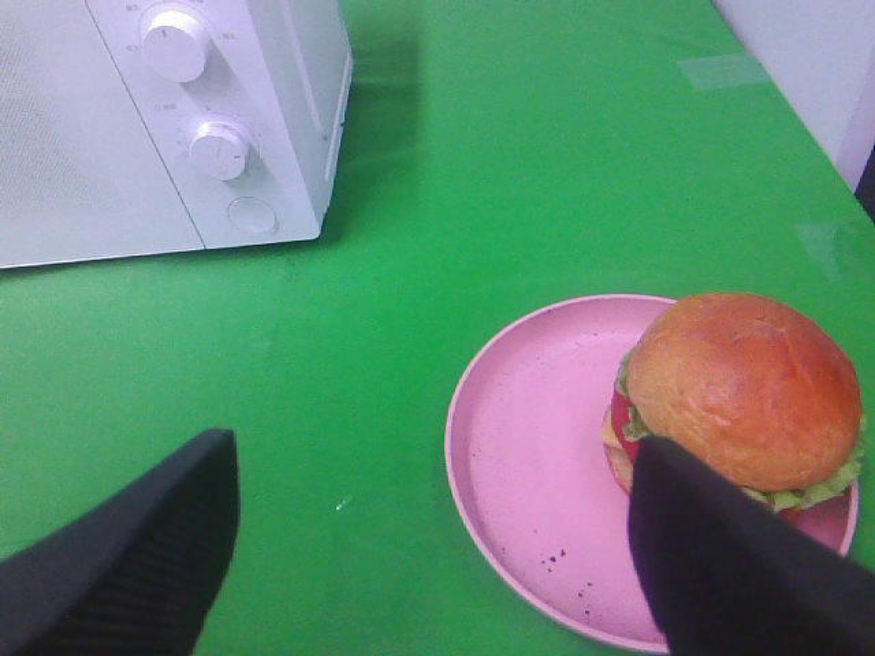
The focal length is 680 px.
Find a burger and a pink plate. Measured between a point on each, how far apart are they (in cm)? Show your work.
Burger: at (745, 390), depth ≈ 29.5 cm
Pink plate: at (527, 453), depth ≈ 40.3 cm
Difference in the image plane ≈ 9.4 cm
Depth difference = 40.3 - 29.5 = 10.8 cm
Straight-line distance = √(difference in the image plane² + depth difference²) = √(9.4² + 10.8²) = 14.3 cm
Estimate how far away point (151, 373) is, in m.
0.48
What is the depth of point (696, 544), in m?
0.10
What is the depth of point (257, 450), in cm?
42.8
